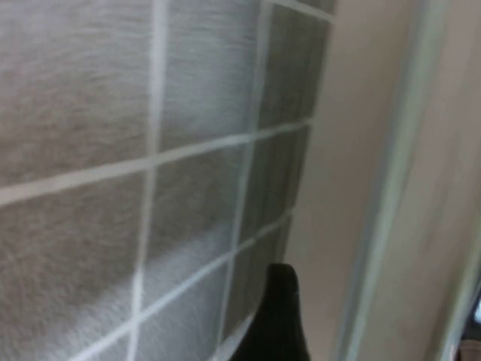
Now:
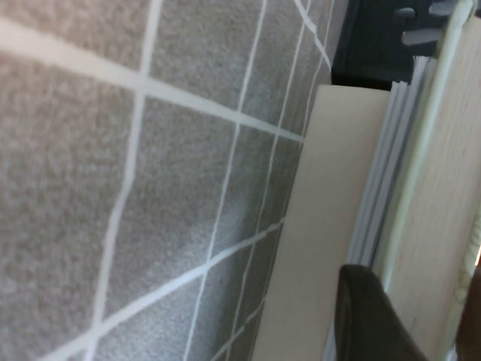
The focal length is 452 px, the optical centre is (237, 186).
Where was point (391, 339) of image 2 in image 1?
on the gripper
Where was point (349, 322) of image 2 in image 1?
on the gripper
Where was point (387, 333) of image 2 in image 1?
on the gripper
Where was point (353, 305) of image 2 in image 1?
on the gripper
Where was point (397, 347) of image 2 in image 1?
on the gripper
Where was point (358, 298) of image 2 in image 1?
on the gripper
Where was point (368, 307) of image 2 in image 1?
on the gripper
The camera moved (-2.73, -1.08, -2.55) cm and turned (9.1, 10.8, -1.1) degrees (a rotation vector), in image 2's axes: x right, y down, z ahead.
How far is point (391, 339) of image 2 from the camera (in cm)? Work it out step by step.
In image 1: it moves with the camera, so can't triangulate
Estimated depth ~ 7.8 cm
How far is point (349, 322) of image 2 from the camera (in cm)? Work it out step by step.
In image 1: it moves with the camera, so can't triangulate
Estimated depth ~ 8.4 cm
